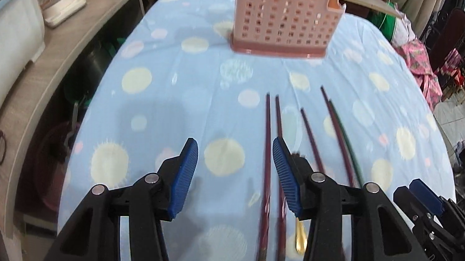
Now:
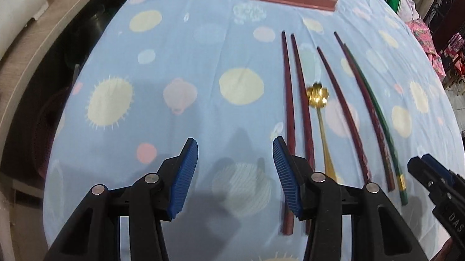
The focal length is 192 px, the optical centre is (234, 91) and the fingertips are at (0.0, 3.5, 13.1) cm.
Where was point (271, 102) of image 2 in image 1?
[251, 172]
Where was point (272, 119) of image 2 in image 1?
[250, 187]
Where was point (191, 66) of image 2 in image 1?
[179, 136]
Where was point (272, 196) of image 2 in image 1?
[247, 251]
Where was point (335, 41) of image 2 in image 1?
[320, 98]
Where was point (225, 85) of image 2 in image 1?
[210, 156]
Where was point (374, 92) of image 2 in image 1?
[355, 150]
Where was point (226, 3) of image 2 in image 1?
[213, 60]
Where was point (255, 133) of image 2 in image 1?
[234, 200]
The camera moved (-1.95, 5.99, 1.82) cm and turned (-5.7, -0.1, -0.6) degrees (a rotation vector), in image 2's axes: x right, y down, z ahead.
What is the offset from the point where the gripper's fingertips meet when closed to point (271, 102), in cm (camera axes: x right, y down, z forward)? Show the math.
In image 1: (251, 172)
Lens distortion: too large to triangulate
Depth by eye ~ 18.9 cm
Right of the camera = (x - centre x) * depth / focal length = (271 - 234) * 18.9 / 192 = 3.6 cm
Down from the camera = (y - centre y) * depth / focal length = (102 - 91) * 18.9 / 192 = 1.1 cm
From the fingertips = (right, down, depth) - fingertips = (3.6, 1.1, 18.9) - (0.0, 3.5, 13.1) = (3.6, -2.4, 5.8) cm
Would the fingertips close on that exact spot? no
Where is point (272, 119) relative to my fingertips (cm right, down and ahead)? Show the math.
In image 1: (250, 187)
Lens distortion: too large to triangulate
Depth by eye ~ 17.9 cm
Right of the camera = (x - centre x) * depth / focal length = (272 - 234) * 17.9 / 192 = 3.5 cm
Down from the camera = (y - centre y) * depth / focal length = (119 - 91) * 17.9 / 192 = 2.6 cm
From the fingertips = (right, down, depth) - fingertips = (3.5, 2.6, 17.9) - (0.0, 3.5, 13.1) = (3.5, -0.9, 4.8) cm
Would the fingertips close on that exact spot? no
